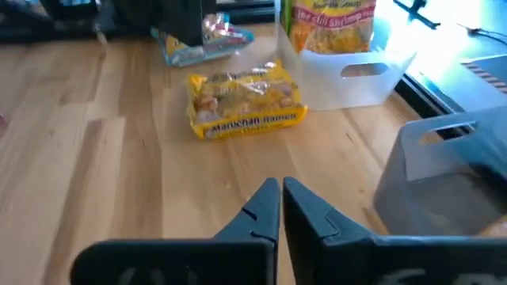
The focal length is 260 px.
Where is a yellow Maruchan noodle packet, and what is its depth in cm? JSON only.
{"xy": [245, 102], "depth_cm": 28.2}
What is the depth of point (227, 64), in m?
0.40
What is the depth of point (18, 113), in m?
0.32
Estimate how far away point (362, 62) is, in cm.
27.9
